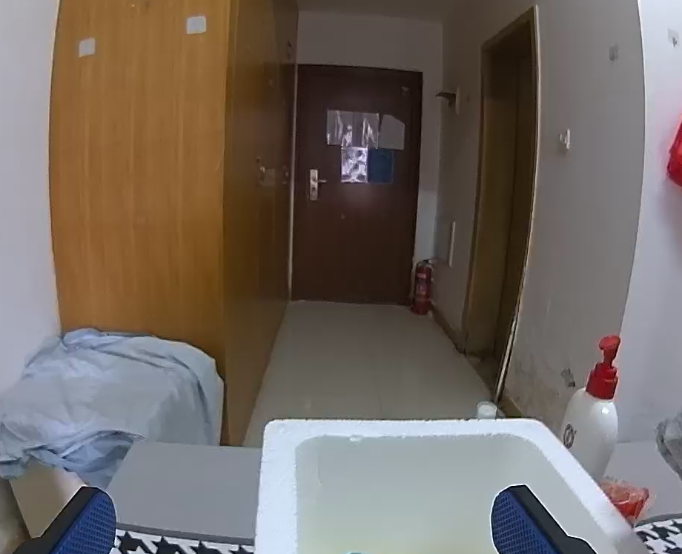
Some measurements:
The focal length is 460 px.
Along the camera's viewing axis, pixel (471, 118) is 9.5 ft out.
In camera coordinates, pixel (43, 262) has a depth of 4.0 ft.
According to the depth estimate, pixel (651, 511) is 1.2 ft from the camera.
